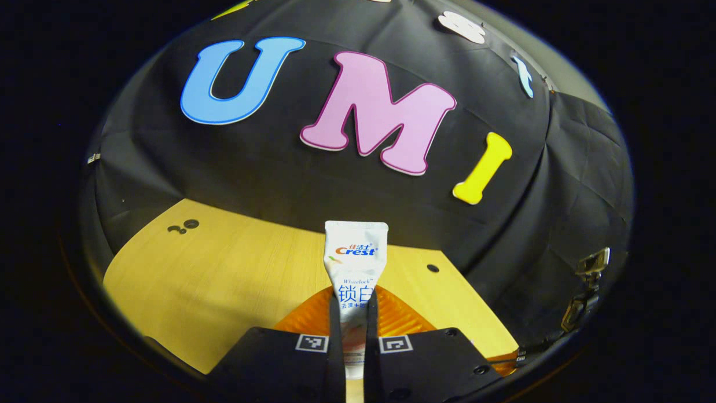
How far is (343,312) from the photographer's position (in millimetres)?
108

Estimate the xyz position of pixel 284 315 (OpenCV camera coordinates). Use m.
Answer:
(-0.147, 0.258, 0.282)

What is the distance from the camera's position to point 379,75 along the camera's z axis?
35.5 centimetres

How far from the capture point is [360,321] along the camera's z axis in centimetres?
10.6

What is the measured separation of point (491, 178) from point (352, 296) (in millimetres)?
667

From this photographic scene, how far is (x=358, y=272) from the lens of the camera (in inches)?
4.83

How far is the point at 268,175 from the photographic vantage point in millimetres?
467

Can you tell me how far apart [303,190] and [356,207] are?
0.170m

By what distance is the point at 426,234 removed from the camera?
2.164ft

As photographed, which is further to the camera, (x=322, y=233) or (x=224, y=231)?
(x=322, y=233)

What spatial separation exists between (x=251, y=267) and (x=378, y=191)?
16.45 inches

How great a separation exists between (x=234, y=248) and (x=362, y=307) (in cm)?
44.5

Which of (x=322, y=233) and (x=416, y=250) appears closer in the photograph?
(x=322, y=233)

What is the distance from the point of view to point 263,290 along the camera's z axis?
322 mm

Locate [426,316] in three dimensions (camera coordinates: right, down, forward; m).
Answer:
(0.182, 0.338, 0.372)

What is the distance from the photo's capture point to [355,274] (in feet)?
0.400

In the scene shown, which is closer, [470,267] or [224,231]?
[224,231]

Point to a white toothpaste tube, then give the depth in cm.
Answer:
(355, 260), 12.7 cm
